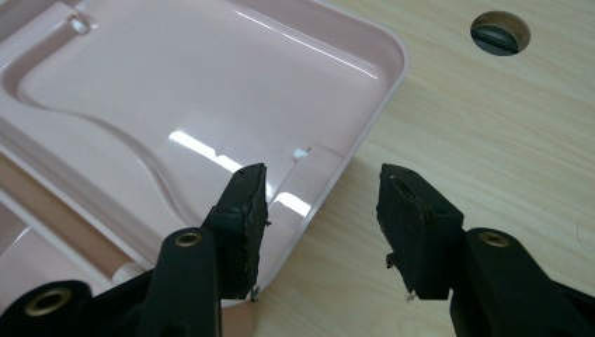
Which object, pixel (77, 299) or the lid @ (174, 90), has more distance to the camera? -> the lid @ (174, 90)
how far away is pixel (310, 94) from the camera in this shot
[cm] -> 17.2 centimeters
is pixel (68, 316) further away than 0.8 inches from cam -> yep
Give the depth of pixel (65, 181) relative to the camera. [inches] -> 5.4 inches
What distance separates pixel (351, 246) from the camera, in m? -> 0.227 meters
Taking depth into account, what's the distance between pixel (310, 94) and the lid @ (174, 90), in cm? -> 7.9 centimeters
